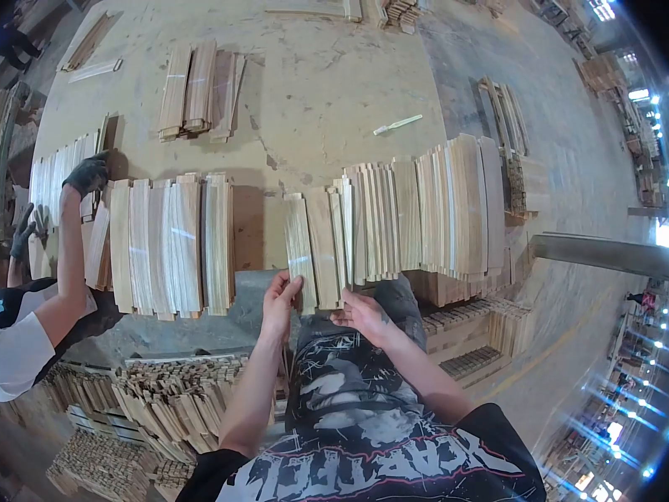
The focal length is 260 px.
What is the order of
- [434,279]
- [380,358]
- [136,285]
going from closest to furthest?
[136,285], [380,358], [434,279]

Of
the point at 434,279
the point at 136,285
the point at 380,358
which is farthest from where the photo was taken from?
the point at 434,279

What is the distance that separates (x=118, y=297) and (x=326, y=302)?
16.16 inches

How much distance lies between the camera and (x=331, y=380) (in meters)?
0.42

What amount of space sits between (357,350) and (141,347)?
1474 millimetres

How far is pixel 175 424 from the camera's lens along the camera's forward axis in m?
0.79

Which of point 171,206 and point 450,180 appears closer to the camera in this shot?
point 171,206

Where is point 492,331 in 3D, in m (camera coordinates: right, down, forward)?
(0.979, 0.477, 1.301)

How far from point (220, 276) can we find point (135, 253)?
166 millimetres

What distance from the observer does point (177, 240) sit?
36.6 cm

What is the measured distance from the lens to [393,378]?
0.42 m

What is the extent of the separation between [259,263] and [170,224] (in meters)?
0.20

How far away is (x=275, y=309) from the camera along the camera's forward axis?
0.44 m

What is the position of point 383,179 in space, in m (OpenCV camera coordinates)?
(0.104, -0.148, 0.517)

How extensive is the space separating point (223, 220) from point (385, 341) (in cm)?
36.8

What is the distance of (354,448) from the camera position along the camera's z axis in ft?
0.76

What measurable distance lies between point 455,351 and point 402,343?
1064 mm

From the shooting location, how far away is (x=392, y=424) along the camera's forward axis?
285 millimetres

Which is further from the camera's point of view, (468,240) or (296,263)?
(296,263)

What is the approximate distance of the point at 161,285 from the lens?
36.3 centimetres

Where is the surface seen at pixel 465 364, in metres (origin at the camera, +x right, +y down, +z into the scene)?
(0.848, 0.710, 1.364)

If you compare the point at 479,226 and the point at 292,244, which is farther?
the point at 292,244

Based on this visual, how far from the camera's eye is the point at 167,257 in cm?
36.5
